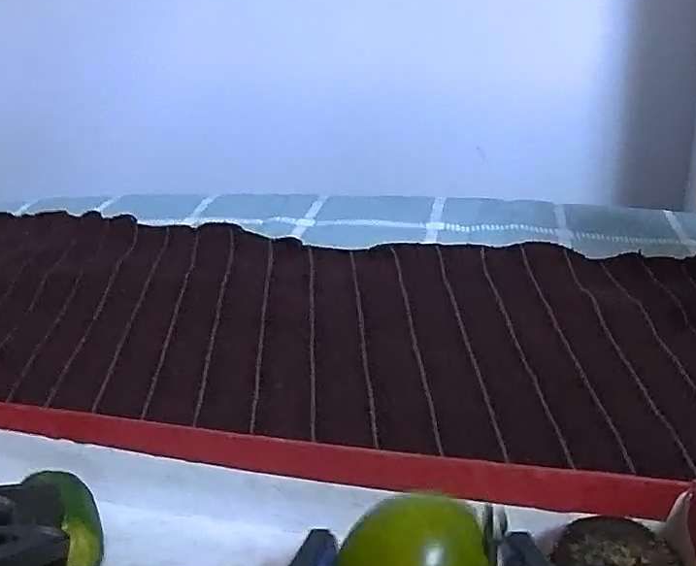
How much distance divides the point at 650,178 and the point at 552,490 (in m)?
0.58

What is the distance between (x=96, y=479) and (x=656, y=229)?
1.356 feet

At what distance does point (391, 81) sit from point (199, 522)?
0.59 meters

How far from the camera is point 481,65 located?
2.301 feet

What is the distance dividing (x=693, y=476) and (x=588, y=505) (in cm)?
7.3

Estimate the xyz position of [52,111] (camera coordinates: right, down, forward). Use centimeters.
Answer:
(-38.1, -22.8, 86.3)

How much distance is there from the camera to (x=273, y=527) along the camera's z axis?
222 millimetres

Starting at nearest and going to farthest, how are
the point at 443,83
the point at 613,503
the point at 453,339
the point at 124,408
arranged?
the point at 613,503 → the point at 124,408 → the point at 453,339 → the point at 443,83

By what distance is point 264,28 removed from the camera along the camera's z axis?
29.48 inches

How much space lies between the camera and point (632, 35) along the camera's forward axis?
642 millimetres

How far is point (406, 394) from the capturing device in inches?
11.82

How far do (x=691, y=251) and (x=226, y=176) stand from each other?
0.55 metres

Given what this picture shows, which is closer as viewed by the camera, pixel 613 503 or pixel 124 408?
pixel 613 503

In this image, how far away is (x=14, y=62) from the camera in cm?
85.0

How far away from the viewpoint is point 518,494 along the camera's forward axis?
0.661 feet

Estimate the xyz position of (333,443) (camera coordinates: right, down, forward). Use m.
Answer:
(-0.006, 0.061, 0.273)

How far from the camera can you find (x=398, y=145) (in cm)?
76.2

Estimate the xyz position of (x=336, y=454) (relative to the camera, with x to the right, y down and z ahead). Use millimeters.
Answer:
(-4, 51, 213)

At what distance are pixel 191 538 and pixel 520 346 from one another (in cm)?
18.0

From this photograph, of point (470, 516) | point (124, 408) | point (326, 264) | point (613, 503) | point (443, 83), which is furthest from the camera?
point (443, 83)

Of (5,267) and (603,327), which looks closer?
(603,327)

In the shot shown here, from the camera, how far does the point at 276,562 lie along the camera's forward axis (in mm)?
212

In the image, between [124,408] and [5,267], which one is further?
[5,267]
